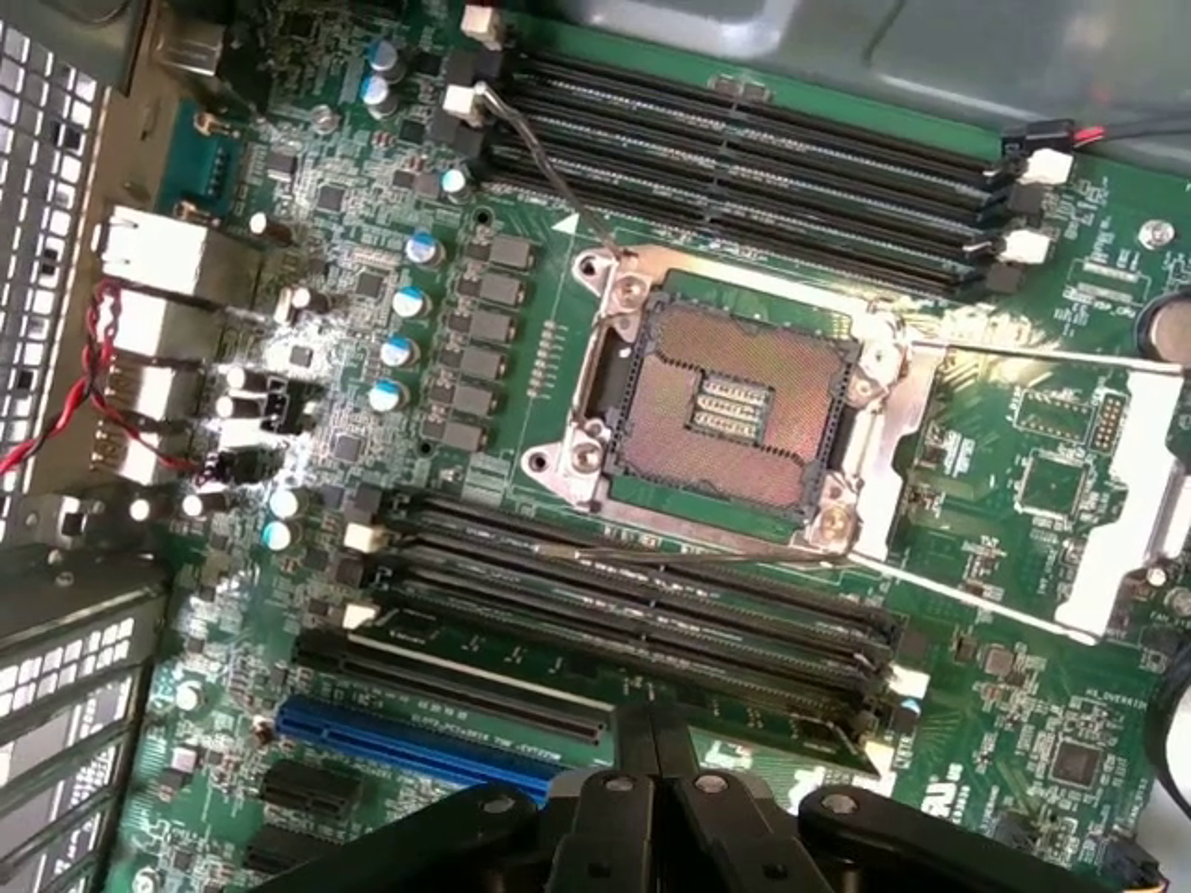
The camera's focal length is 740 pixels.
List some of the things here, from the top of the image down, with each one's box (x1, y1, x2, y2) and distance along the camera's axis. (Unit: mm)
green motherboard: [108, 0, 1191, 893]; 195 mm
black RAM slot: [515, 52, 997, 190]; 196 mm
black RAM slot: [512, 87, 1005, 225]; 194 mm
red and black wire: [1074, 117, 1191, 149]; 184 mm
black RAM slot: [538, 128, 971, 264]; 197 mm
black RAM slot: [495, 162, 968, 298]; 198 mm
red and black wire: [0, 279, 194, 476]; 184 mm
metal CPU socket: [607, 294, 858, 517]; 203 mm
black RAM slot: [404, 491, 901, 646]; 204 mm
black RAM slot: [402, 532, 891, 672]; 205 mm
black RAM slot: [400, 569, 884, 698]; 205 mm
black RAM slot: [408, 590, 858, 722]; 208 mm
black RAM slot: [292, 629, 607, 744]; 202 mm
blue PCIe slot: [275, 696, 562, 804]; 203 mm
black RAM slot: [259, 759, 361, 819]; 205 mm

